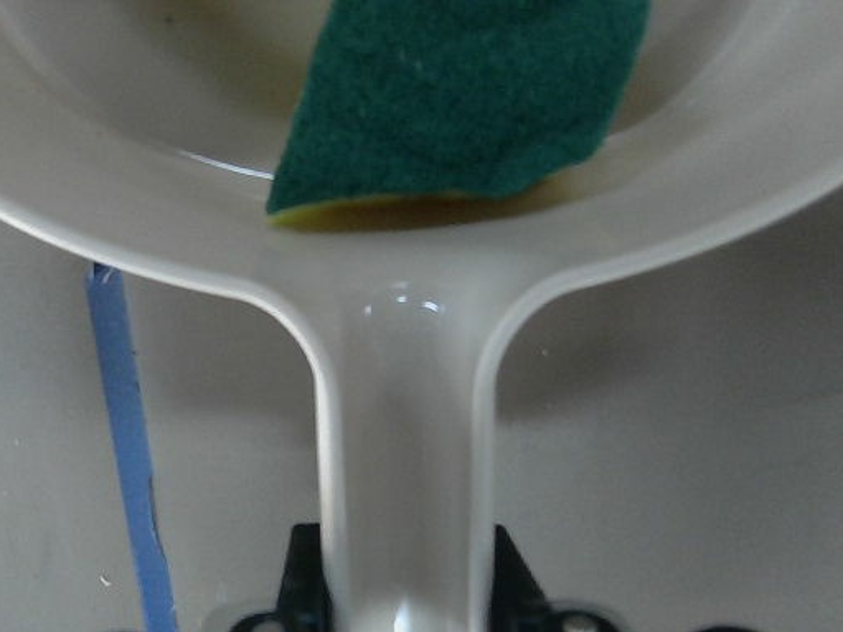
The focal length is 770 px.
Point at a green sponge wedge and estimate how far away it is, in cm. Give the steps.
Pixel: (434, 98)
Edge pixels: (297, 110), (614, 110)
Apparent size = 614 - 297 = 317 px
Real size ~ 6.2 cm
Distance from the camera = focal length * real size / apparent size = 770 * 6.2 / 317 = 15.1 cm
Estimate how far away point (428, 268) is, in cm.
14.5
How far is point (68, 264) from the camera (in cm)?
20.3
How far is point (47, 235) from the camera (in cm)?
13.8
